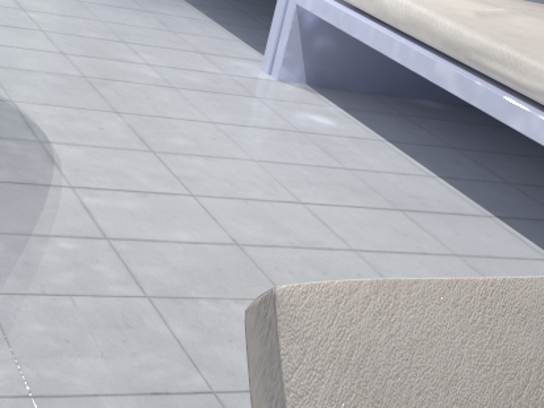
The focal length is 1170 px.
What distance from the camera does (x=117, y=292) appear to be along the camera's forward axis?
1.87 m

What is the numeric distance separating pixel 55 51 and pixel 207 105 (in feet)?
1.61

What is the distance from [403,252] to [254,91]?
115 cm

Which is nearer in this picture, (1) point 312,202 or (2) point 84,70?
(1) point 312,202

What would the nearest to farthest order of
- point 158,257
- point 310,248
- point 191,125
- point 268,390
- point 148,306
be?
point 268,390
point 148,306
point 158,257
point 310,248
point 191,125

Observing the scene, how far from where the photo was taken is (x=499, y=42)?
2663 mm

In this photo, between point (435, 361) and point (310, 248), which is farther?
point (310, 248)

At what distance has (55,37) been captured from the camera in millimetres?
3438

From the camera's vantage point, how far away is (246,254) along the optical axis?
2152 millimetres

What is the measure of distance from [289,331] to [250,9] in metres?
4.03

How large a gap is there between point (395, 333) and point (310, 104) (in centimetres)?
259

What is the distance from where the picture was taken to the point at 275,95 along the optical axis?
11.1 feet

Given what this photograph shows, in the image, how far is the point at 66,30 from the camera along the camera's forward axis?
11.7 feet

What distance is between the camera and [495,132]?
3.62 meters

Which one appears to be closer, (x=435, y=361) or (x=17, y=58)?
(x=435, y=361)

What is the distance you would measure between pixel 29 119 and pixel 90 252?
72 centimetres

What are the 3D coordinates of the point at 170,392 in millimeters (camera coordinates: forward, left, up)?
(1613, 134, -252)

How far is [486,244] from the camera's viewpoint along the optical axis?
253 centimetres

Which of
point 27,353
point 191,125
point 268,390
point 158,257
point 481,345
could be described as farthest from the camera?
point 191,125

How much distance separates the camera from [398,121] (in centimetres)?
344

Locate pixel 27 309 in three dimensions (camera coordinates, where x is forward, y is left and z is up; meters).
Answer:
(1.75, 0.35, -0.15)

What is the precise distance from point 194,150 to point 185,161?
10cm

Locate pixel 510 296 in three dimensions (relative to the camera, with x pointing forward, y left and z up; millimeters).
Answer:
(883, -181, -70)
